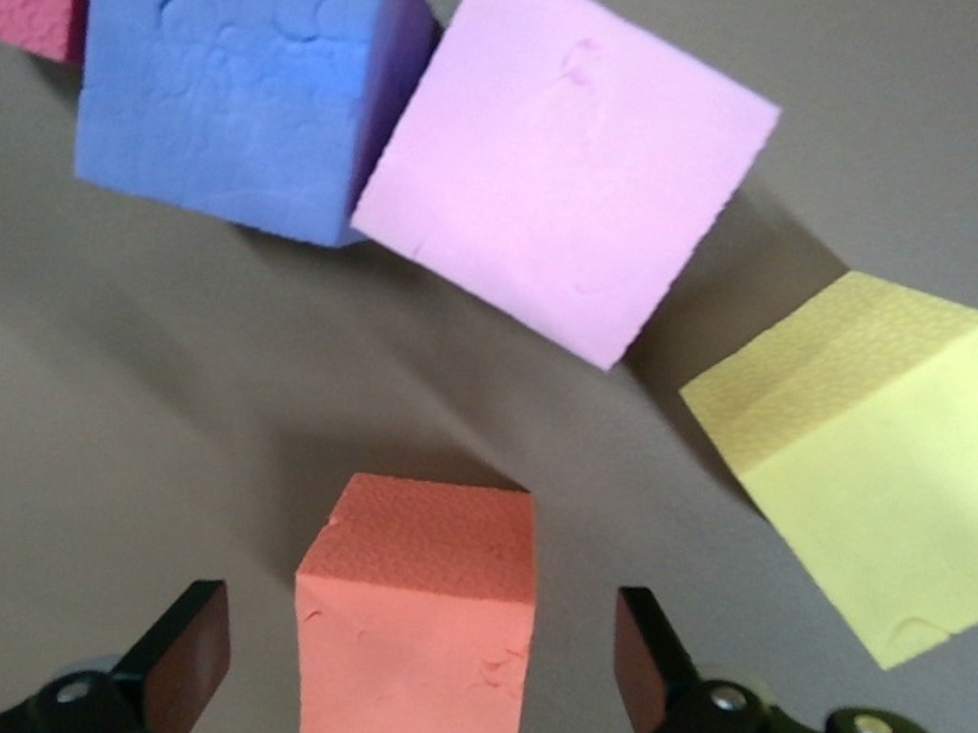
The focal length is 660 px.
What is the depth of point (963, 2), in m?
0.166
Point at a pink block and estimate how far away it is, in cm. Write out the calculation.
Pixel: (415, 580)
Endpoints: (299, 614), (529, 640)
Apparent span = √((529 − 299)² + (640 − 614)²) = 231 px
Real span ≈ 5.8 cm
Distance from the camera = focal length × real span / apparent span = 660 × 5.8 / 231 = 16.6 cm
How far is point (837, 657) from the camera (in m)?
0.223
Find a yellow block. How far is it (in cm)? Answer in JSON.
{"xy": [854, 419], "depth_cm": 13.9}
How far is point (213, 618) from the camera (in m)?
0.143
